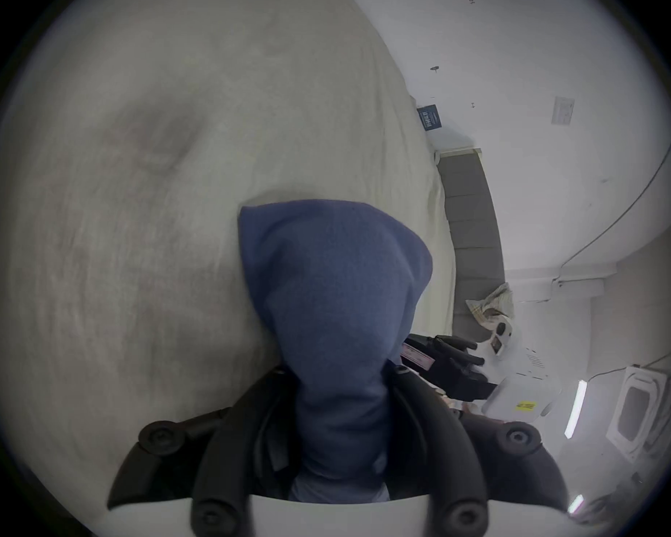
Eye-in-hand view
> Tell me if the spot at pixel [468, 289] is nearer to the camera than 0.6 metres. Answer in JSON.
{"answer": false}
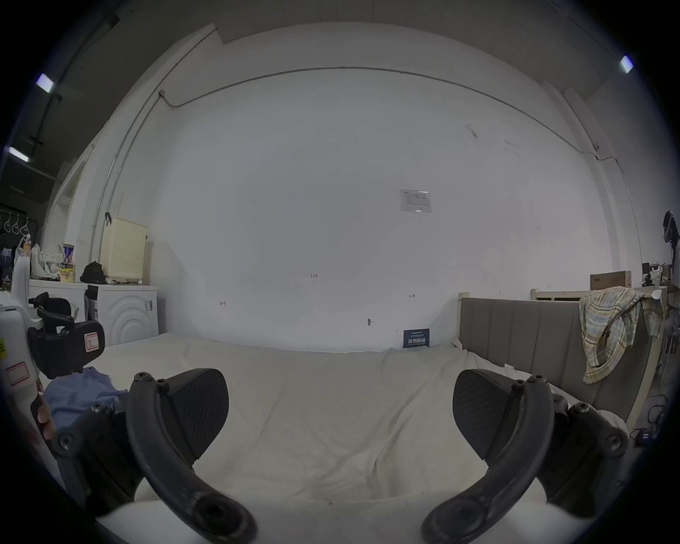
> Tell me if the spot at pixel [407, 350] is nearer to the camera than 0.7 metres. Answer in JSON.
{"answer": false}
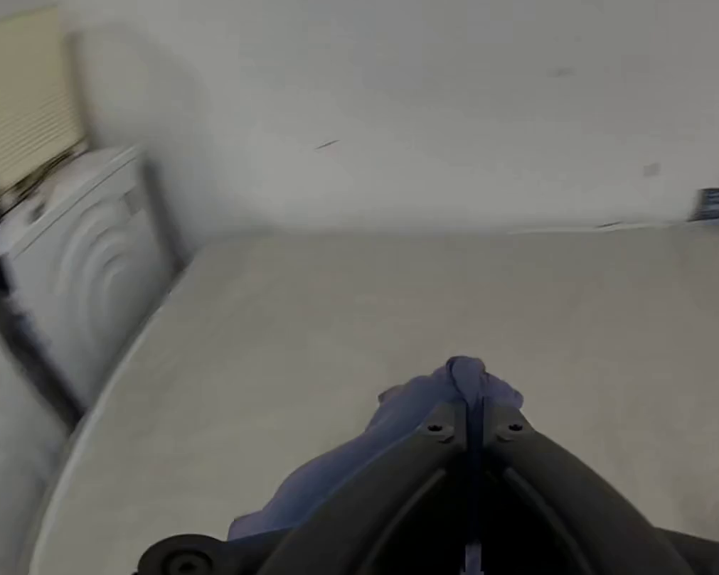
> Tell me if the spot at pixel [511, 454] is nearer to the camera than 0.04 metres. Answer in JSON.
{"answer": false}
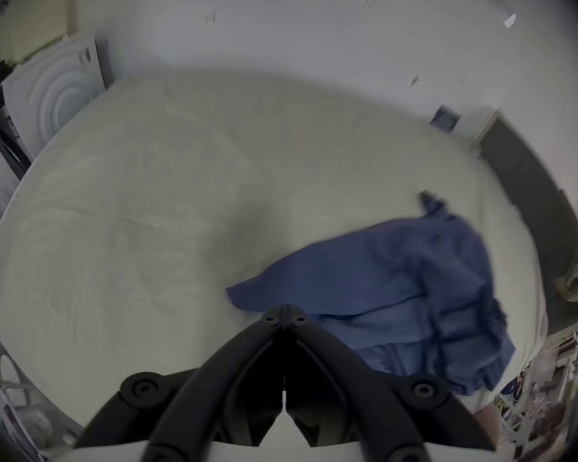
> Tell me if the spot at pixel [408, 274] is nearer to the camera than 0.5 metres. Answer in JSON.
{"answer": true}
